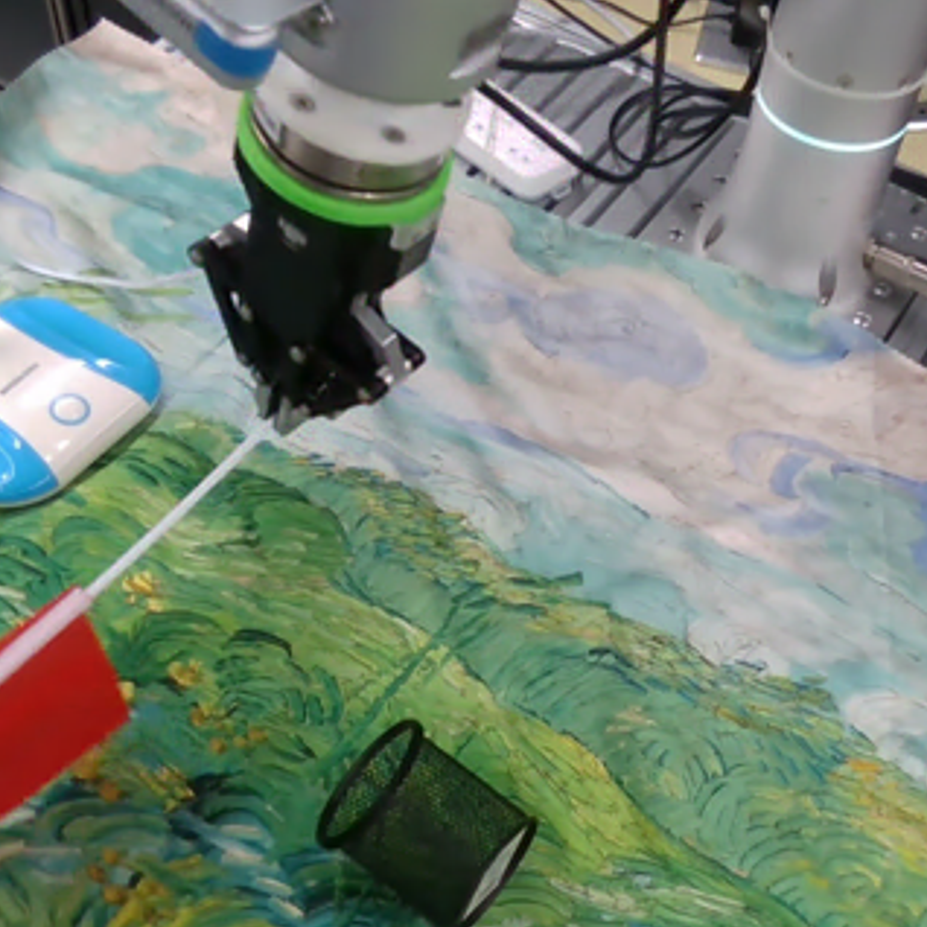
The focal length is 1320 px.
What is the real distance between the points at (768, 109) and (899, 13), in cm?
13.6
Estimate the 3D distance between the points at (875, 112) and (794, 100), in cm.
6.2
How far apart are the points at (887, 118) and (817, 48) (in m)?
0.081
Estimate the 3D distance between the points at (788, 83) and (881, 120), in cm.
7.6
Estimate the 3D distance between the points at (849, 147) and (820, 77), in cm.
6.3
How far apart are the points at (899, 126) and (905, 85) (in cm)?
4.3
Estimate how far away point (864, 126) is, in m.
1.004
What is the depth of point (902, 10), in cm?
92.8
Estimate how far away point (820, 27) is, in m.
0.954
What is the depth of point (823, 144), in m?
1.018
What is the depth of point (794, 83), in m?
0.996
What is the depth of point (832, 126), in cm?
100.4
